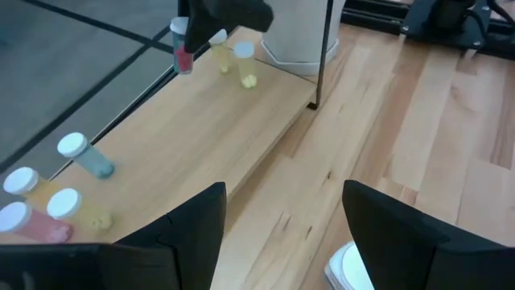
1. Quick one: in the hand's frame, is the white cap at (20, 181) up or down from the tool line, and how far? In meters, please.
down: 0.058 m
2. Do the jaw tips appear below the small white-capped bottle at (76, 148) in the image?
yes
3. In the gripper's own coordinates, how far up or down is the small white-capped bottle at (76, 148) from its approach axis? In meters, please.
down: 0.035 m
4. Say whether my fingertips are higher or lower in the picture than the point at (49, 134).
lower
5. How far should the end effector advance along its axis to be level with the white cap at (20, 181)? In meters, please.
0.120 m
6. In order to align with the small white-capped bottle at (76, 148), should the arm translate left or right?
left
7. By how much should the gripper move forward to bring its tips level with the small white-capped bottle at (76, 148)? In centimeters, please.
14.8 cm
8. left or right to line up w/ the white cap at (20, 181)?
left
